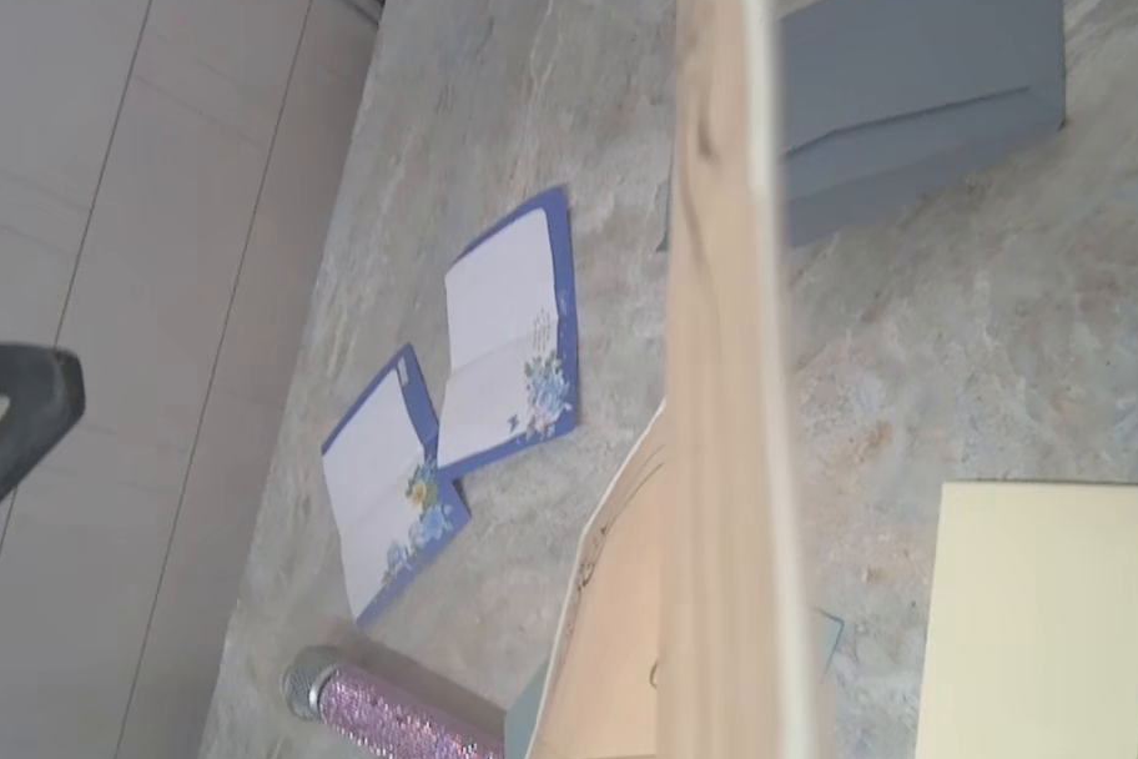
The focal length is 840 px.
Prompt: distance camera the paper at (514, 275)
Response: 59.6 cm

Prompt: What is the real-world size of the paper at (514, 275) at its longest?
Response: 16.8 cm

